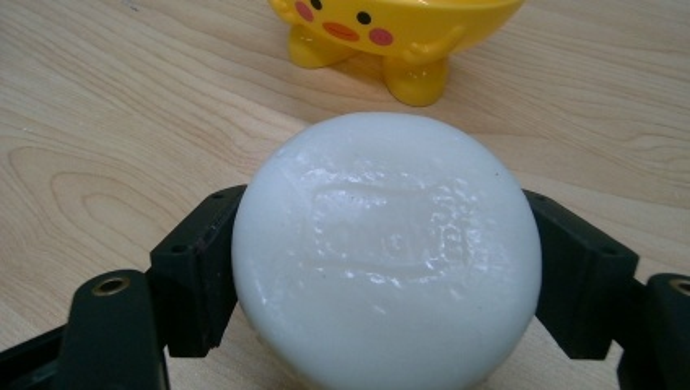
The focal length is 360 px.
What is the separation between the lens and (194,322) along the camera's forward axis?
6.8cm

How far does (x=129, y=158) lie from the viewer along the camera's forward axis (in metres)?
0.163

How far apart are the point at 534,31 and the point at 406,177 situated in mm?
185

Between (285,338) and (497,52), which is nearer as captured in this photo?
(285,338)

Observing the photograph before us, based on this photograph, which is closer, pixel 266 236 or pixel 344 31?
pixel 266 236

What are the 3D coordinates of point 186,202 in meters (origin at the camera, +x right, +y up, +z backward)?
(-0.068, -0.003, -0.152)

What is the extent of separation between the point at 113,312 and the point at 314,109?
5.34 inches

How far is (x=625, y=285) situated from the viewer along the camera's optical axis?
0.067 meters

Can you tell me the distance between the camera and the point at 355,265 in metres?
0.067

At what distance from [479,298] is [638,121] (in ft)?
0.548

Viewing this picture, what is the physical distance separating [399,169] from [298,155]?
0.074 ft

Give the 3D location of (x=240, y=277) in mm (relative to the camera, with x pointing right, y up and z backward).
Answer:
(-21, -17, -72)

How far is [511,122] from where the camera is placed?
0.558 feet

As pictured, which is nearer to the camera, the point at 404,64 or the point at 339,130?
the point at 339,130

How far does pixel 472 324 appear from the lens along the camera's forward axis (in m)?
0.064

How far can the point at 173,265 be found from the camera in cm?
6.6

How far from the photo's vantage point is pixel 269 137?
168 mm

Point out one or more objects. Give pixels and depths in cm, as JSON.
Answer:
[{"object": "round white soap bar", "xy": [388, 251], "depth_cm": 6.8}]
